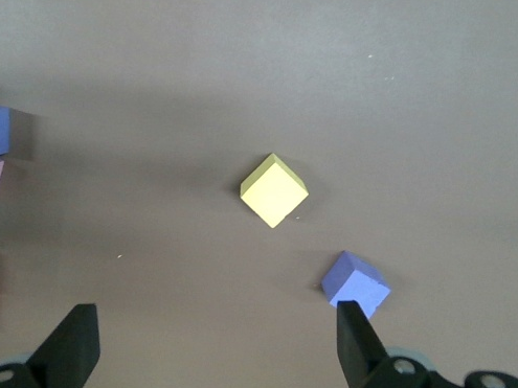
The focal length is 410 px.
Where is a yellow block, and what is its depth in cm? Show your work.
Location: (274, 189)
Edges: (253, 210), (292, 171)
Span in the image = √((292 - 253)² + (210 - 171)²) = 55 px
Physical span ≈ 6.8 cm
Depth = focal length · physical span / span in the image = 410 · 6.8 / 55 = 50.7 cm
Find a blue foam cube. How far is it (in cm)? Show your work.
Location: (351, 280)
Edges: (330, 269), (378, 305)
Span in the image = √((378 - 330)² + (305 - 269)²) = 60 px
Physical span ≈ 7.7 cm
Depth = focal length · physical span / span in the image = 410 · 7.7 / 60 = 52.6 cm
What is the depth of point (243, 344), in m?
0.61
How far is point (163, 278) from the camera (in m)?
0.59
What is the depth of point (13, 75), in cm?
52.6
